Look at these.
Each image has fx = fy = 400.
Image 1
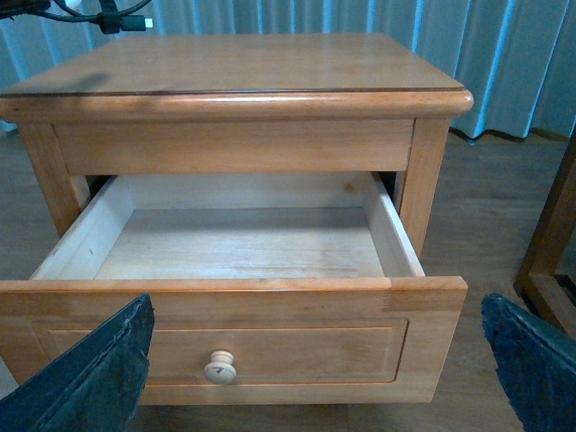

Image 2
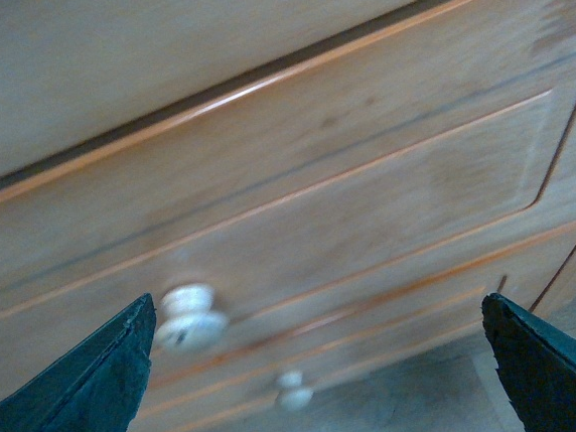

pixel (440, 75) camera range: 9.7 centimeters
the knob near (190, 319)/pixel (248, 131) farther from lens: the knob near (190, 319)
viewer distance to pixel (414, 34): 8.6 centimeters
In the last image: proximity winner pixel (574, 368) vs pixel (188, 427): pixel (574, 368)
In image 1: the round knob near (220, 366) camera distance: 30.6 centimeters
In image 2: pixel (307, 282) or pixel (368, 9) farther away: pixel (307, 282)
